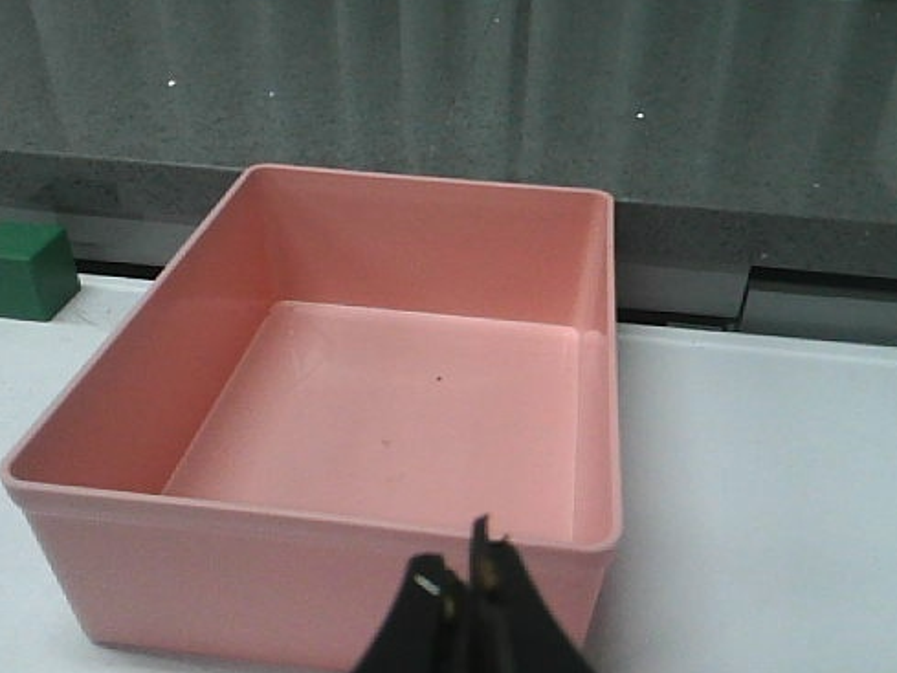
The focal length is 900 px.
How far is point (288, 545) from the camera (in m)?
0.344
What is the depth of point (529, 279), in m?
0.611
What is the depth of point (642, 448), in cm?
52.9
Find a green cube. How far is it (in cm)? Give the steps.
Position in the image: (21, 264)
Edge pixels: (21, 222), (21, 318)
Apparent size = 318 − 222 = 96 px
Actual size ≈ 6.6 cm
Distance from the camera = focal length × actual size / apparent size = 900 × 6.6 / 96 = 61.9 cm
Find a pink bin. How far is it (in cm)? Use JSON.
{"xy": [367, 362], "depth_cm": 58.7}
